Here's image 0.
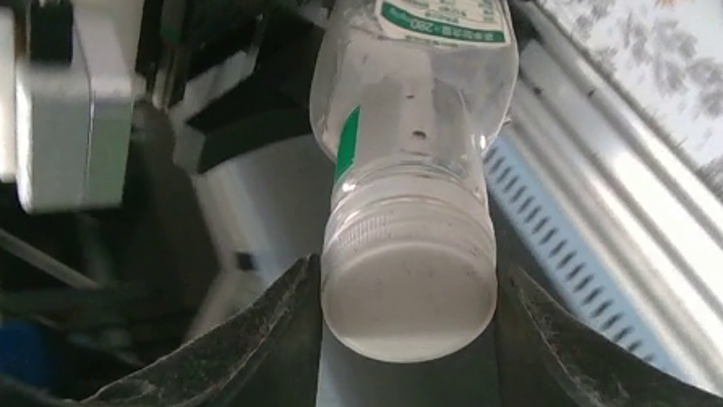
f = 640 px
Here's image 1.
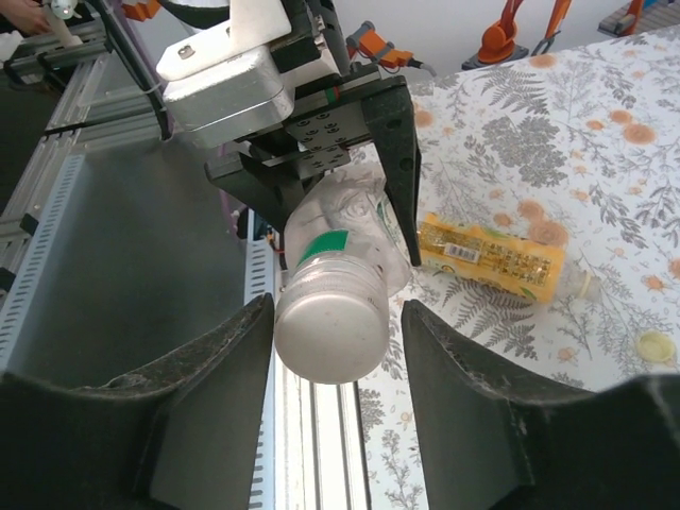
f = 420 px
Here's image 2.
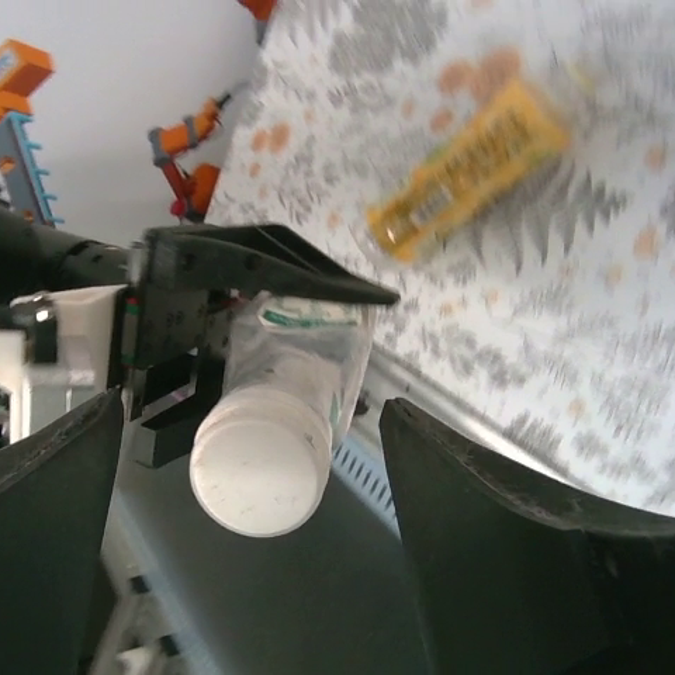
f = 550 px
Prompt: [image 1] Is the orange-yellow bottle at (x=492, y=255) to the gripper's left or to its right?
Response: right

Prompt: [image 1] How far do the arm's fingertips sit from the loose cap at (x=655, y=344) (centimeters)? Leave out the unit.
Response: 42.1

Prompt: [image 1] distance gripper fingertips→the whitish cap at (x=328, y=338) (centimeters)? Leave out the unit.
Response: 1.5

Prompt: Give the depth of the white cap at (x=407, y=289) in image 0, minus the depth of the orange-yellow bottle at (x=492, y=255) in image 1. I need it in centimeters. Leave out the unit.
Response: -30.8

